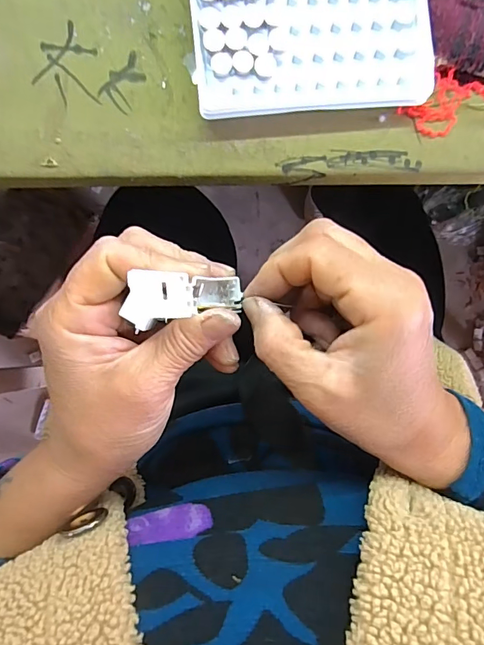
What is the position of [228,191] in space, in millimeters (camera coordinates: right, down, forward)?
(-28, -301, 1030)

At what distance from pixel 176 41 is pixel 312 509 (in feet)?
0.901

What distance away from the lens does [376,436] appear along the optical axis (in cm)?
18.5

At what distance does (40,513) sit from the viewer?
22.4cm

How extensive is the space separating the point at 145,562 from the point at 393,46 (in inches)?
11.95

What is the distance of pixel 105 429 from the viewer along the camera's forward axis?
19.7cm

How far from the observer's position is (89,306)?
0.629 ft

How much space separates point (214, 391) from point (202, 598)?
202 millimetres

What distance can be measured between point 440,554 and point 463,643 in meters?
0.031

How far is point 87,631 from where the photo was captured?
0.547 feet

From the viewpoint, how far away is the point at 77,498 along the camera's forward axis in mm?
220

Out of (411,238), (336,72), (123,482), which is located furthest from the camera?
(411,238)

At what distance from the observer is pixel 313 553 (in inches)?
7.40

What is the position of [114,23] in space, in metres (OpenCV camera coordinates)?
(-0.071, -0.168, 0.262)

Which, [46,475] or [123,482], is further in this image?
[123,482]

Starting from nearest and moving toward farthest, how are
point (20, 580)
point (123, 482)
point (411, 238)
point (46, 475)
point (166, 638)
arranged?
point (166, 638) < point (20, 580) < point (46, 475) < point (123, 482) < point (411, 238)

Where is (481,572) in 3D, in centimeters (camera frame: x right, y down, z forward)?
(9.6, 10.0, 16.0)

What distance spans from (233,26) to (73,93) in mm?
97

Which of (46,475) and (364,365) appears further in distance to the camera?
(46,475)

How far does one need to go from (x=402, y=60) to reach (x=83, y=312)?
0.220 m

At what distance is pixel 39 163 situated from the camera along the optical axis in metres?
0.257

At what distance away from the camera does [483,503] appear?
201 millimetres

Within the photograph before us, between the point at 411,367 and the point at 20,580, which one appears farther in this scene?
the point at 20,580
